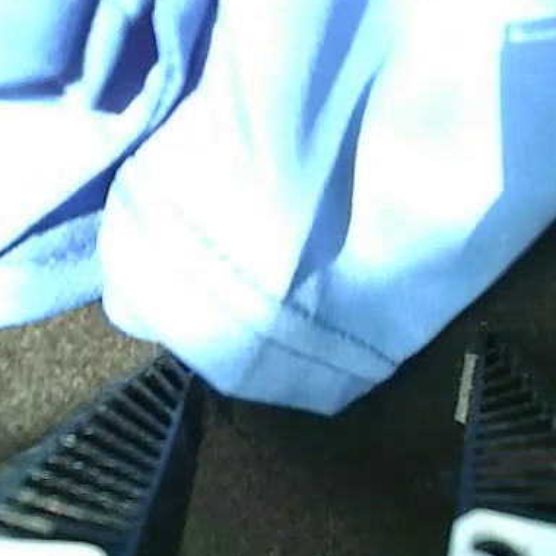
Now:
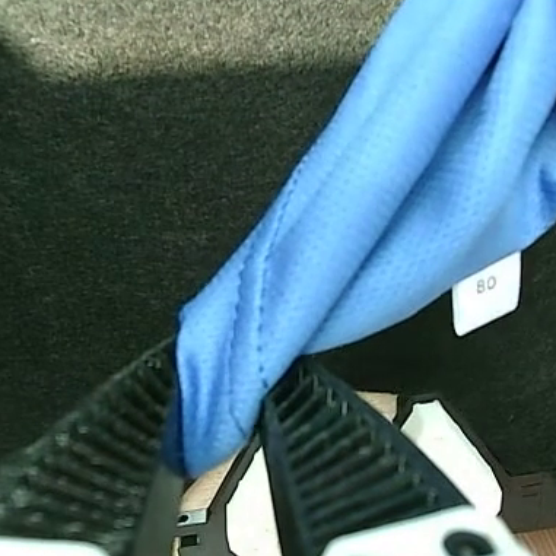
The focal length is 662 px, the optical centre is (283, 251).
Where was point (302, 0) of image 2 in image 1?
out of view
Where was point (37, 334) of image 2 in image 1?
out of view
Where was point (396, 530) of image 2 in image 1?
on the gripper
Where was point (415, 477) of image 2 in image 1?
on the gripper
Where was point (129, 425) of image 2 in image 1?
on the gripper
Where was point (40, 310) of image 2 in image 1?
out of view
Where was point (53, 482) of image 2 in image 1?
on the gripper
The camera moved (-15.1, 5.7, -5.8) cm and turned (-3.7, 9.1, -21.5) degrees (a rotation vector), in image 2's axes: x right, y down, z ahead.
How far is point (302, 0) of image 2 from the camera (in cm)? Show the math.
Match in image 1: out of view, so can't triangulate
Depth ≈ 17.9 cm
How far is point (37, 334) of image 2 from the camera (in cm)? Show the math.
Match in image 1: out of view, so can't triangulate
Depth ≈ 22.5 cm
